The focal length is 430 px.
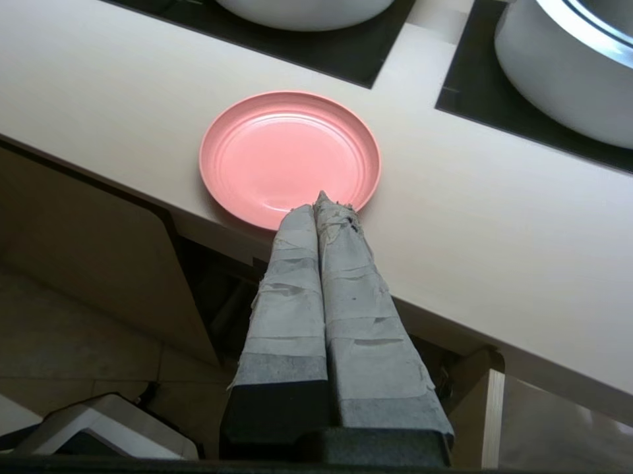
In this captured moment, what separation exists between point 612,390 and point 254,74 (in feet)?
1.670

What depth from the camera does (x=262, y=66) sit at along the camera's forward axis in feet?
1.787

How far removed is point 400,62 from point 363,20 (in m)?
0.080

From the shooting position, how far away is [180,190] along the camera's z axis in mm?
442

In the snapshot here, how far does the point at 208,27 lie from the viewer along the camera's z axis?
0.572 m

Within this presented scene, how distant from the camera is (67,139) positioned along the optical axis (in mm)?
457

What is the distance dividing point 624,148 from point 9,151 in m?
0.737

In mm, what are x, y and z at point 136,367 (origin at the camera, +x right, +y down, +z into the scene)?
(-526, 381, 1185)

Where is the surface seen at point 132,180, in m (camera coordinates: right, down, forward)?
(-0.198, -0.062, 0.441)

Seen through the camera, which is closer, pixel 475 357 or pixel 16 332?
pixel 475 357

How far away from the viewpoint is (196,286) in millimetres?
672

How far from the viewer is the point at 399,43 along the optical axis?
59.2 cm

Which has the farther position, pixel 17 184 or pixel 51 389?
pixel 51 389

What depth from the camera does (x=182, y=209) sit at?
434 millimetres

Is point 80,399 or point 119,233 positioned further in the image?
point 80,399

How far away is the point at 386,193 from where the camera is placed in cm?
46.9

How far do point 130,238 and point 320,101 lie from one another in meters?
0.309

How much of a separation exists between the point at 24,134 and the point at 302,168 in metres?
0.322

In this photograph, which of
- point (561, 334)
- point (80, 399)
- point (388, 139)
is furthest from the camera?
point (80, 399)

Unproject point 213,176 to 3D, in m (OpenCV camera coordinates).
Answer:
(-0.110, -0.065, 0.442)

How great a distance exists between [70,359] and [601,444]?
49.58 inches

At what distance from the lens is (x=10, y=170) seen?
20.39 inches

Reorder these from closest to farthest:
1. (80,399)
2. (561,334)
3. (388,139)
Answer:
1. (561,334)
2. (388,139)
3. (80,399)
